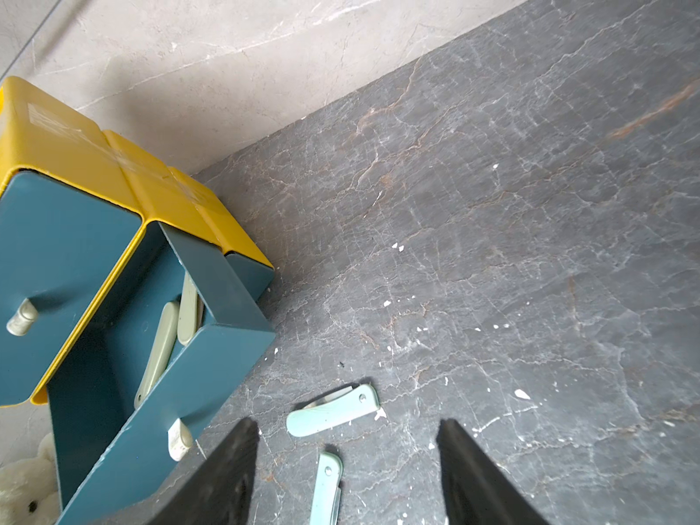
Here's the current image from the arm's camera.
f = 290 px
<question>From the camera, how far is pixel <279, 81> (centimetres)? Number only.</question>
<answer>38</answer>
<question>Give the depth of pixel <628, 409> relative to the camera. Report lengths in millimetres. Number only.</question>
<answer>184</answer>
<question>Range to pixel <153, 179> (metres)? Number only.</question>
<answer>0.30</answer>
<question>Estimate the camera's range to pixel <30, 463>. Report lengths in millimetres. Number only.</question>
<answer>416</answer>
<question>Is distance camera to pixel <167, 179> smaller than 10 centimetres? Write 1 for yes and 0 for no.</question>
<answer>0</answer>
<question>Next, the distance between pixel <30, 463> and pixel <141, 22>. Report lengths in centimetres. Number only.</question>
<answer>57</answer>
